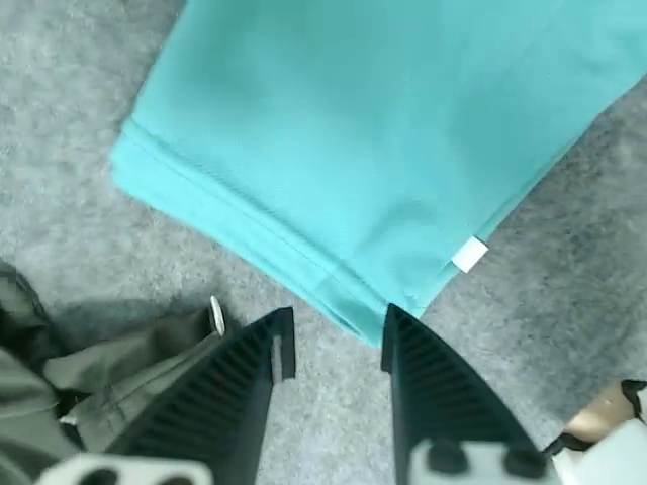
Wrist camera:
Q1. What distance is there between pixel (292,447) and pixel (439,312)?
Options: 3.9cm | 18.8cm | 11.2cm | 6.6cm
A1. 11.2cm

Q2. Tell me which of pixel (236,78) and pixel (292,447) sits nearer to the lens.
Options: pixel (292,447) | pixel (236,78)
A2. pixel (236,78)

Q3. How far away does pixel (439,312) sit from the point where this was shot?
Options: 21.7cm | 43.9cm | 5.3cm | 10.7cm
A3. 21.7cm

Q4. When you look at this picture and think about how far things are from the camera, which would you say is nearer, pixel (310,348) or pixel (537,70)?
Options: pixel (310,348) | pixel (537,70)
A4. pixel (537,70)

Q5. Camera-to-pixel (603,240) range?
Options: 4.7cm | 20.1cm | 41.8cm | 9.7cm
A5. 20.1cm

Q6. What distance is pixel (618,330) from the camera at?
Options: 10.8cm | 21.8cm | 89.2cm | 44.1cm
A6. 21.8cm

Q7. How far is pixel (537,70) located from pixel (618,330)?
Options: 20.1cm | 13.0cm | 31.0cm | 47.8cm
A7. 13.0cm

